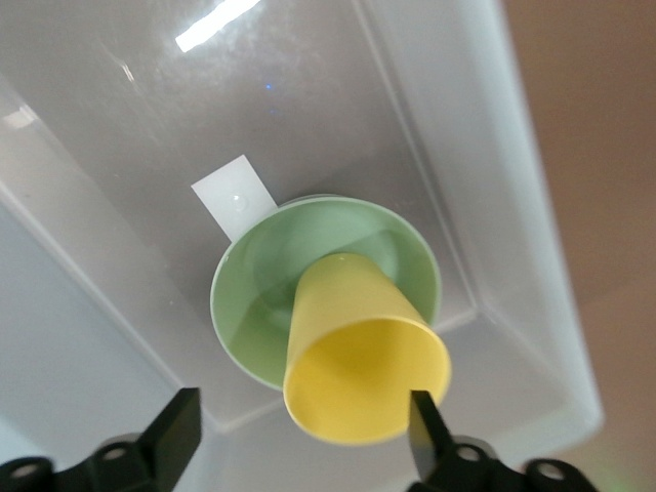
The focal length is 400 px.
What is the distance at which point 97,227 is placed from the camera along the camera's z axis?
0.225 metres

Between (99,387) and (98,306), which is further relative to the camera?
(98,306)

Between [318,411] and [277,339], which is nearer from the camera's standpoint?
[318,411]

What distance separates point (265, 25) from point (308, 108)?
4.4cm

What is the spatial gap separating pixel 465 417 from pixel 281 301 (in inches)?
5.09

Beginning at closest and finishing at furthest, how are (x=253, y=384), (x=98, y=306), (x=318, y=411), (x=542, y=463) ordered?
(x=542, y=463)
(x=318, y=411)
(x=98, y=306)
(x=253, y=384)

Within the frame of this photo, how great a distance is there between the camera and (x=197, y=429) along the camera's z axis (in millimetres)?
148

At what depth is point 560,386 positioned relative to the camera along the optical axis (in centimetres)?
20.6

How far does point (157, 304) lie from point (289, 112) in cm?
14.4

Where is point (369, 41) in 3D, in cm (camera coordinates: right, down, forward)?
(2.0, -10.7, 20.2)

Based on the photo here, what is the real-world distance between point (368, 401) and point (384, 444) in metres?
0.049

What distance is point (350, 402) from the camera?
205mm

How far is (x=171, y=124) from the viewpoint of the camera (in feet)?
0.682

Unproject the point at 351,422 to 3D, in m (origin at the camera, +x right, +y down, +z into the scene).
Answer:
(0.010, 0.084, 0.194)

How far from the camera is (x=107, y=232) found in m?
0.227

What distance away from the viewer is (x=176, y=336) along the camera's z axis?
26.1 centimetres

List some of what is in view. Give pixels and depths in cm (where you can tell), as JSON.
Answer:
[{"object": "yellow cup", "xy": [364, 350]}, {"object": "mint-green bowl", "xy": [257, 297], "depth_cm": 25.1}, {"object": "white label", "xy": [237, 200], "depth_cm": 22.8}]

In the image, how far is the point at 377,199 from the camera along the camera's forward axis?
0.238 m
